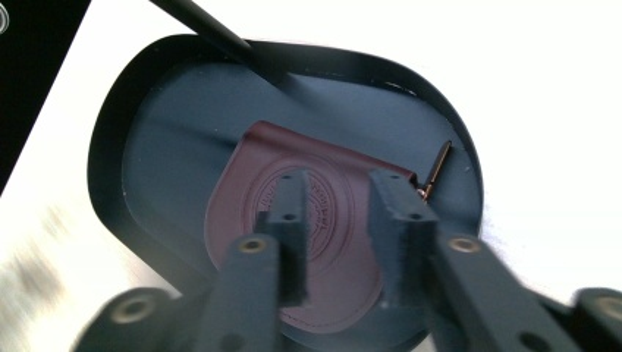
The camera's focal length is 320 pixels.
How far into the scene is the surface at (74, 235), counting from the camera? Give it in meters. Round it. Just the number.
0.30

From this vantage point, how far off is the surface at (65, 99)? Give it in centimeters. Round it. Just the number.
38

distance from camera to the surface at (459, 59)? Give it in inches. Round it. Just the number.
6

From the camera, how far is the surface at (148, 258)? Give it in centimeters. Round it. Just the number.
22

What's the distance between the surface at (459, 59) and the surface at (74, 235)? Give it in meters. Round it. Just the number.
0.35

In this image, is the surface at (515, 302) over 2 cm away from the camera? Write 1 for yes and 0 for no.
1

